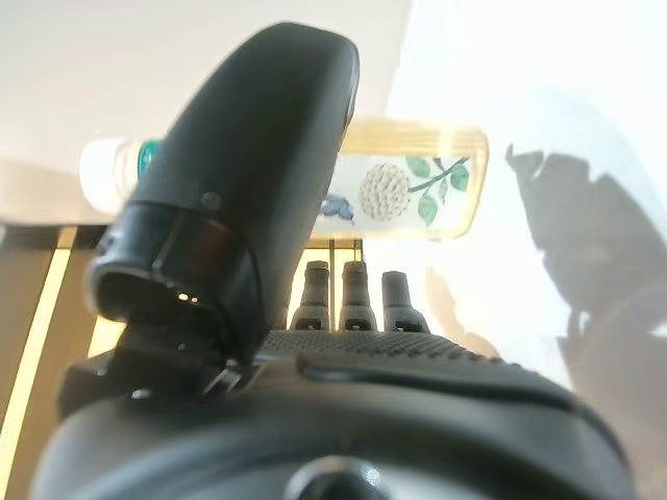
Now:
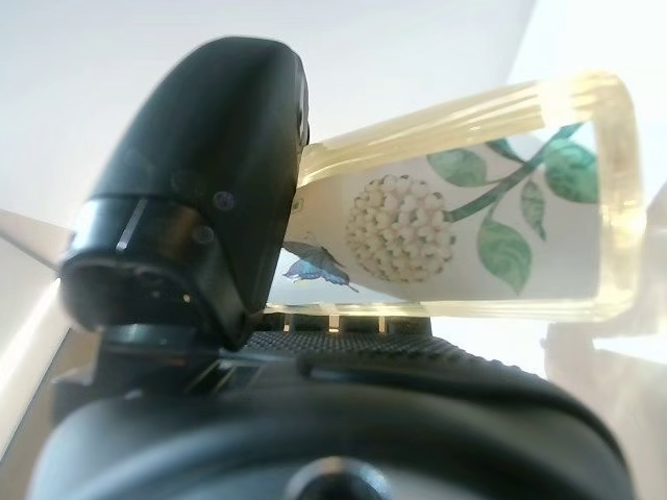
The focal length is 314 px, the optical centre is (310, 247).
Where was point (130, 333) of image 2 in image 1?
moved
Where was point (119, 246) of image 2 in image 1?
moved
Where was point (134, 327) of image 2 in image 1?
moved
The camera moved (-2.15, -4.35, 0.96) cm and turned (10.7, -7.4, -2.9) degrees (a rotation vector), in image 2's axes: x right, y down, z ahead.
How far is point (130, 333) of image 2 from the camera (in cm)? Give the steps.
Same point in image 1: it moved, so can't triangulate
Depth by eye ≈ 5.7 cm
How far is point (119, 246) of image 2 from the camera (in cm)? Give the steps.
Same point in image 1: it moved, so can't triangulate
Depth by eye ≈ 4.6 cm
